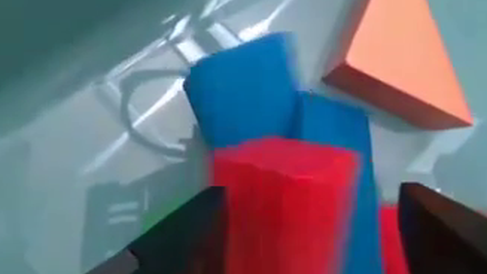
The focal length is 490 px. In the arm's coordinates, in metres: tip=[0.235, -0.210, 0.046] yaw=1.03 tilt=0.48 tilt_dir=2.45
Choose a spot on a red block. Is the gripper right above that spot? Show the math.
Red block: pixel (282, 247)
Spot straight below the gripper: (313, 205)
Error right in the image ≈ -0.008 m
Error up in the image ≈ -0.007 m
Image right, in the arm's axes = (cos(yaw), sin(yaw)) = (cos(1.03), sin(1.03)) = (0.515, 0.857)
Image up, in the arm's axes = (-sin(yaw), cos(yaw)) = (-0.857, 0.515)
Move = error right × image right + error up × image up = -0.008 × (0.515, 0.857) + (-0.007) × (-0.857, 0.515) = (0.002, -0.010) m
Target = tip + move = (0.235, -0.210) + (0.002, -0.010) = (0.237, -0.220) m
Distance to move = √(0.002² + (-0.010)²) = 0.010 m
Lined up (within 0.02 m)? 0.010 < 0.02, so yes
